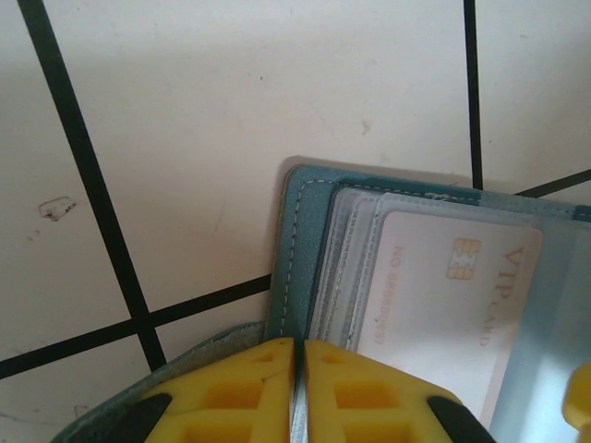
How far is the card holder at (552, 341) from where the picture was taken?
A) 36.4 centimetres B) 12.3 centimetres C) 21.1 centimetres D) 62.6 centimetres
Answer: B) 12.3 centimetres
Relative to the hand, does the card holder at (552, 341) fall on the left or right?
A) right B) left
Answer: A) right
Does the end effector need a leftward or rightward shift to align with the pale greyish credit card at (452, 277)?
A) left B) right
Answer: B) right
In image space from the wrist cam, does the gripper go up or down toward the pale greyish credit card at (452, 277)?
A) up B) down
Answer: A) up
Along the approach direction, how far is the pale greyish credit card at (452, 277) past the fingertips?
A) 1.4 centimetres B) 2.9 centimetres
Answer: A) 1.4 centimetres
